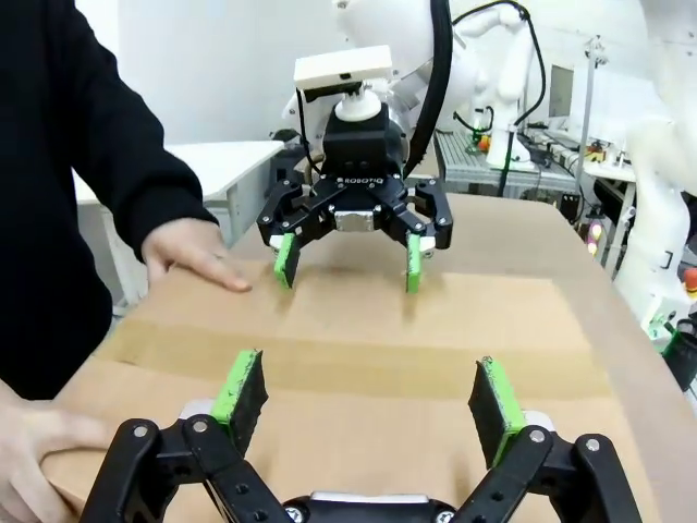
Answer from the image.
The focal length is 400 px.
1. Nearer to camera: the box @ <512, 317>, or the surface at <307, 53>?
The box @ <512, 317>.
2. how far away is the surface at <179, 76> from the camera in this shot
1.87 m.
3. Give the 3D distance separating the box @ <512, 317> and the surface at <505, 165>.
1.47 m.
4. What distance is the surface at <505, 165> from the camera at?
1.55 m.
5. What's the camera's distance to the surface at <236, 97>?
2.64 m.
